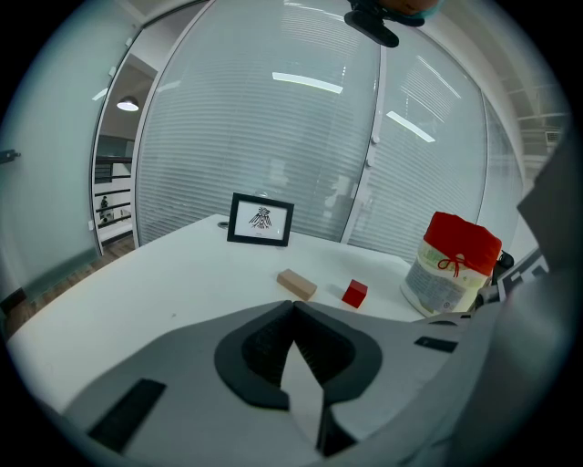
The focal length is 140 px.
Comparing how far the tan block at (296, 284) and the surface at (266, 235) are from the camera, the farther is the surface at (266, 235).
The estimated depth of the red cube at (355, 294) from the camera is 18.9 cm.
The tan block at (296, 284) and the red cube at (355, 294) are 9.3 cm apart.
